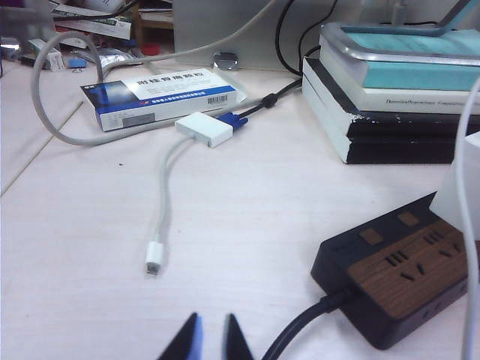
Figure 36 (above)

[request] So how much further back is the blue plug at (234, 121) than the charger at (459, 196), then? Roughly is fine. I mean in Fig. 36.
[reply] 174 millimetres
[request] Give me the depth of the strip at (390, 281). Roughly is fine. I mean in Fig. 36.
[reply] 218 millimetres
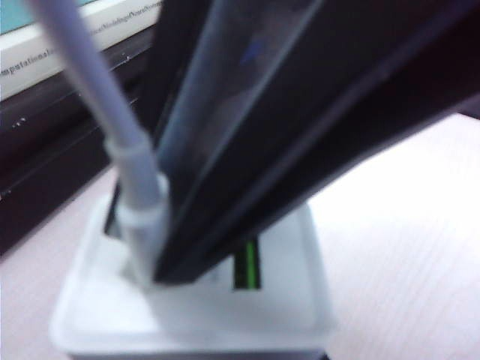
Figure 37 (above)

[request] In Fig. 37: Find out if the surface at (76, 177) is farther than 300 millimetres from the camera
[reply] No
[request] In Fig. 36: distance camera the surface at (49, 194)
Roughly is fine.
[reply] 312 millimetres
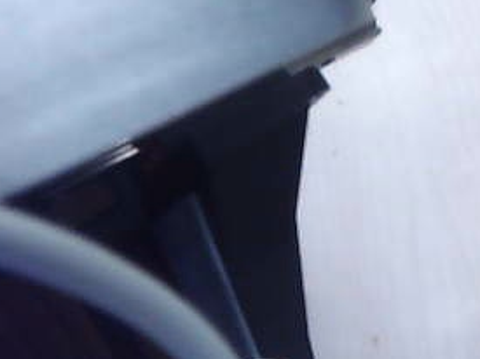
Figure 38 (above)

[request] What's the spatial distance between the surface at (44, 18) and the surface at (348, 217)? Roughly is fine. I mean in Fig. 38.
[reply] 156 millimetres
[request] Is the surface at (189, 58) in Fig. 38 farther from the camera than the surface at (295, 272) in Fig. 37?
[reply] Yes
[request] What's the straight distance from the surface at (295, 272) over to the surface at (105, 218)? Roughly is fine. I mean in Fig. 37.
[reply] 38 millimetres
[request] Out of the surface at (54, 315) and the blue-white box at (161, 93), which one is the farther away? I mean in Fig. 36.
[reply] The blue-white box at (161, 93)
